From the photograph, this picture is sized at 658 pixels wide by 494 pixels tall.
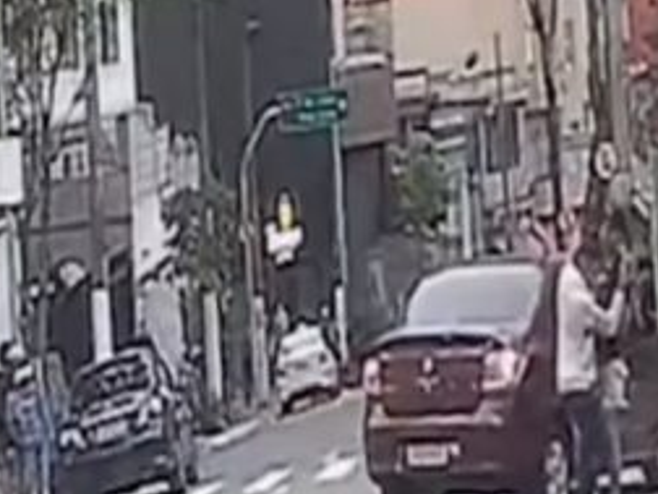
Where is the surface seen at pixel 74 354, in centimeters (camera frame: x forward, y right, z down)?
(5678, -389, 164)

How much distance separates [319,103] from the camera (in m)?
63.1

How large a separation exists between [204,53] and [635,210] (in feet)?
29.2

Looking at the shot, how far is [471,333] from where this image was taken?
2789 cm

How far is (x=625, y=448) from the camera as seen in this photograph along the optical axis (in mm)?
28867

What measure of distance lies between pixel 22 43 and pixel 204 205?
18.3 metres

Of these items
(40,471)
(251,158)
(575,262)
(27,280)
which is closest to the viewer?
(575,262)

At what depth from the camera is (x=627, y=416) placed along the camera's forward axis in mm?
29041

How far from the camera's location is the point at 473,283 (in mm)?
28805

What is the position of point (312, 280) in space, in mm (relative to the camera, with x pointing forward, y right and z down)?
(72495, -332, 664)

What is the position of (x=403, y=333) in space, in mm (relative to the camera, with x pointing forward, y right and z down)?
(28709, 576, 668)

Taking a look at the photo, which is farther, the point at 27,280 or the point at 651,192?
the point at 651,192

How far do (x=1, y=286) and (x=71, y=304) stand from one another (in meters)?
6.20

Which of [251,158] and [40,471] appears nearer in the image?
[40,471]

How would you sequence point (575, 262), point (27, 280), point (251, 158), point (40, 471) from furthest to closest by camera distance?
point (251, 158) > point (27, 280) > point (40, 471) > point (575, 262)

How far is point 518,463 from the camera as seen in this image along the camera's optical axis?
2738 centimetres

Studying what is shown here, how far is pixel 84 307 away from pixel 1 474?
21.3 meters

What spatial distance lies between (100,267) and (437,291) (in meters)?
28.7

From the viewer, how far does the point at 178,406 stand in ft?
132

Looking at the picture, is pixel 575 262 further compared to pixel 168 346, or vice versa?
pixel 168 346

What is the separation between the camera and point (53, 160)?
51039 mm

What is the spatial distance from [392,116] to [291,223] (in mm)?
10154

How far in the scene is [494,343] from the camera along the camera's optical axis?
27.7 metres
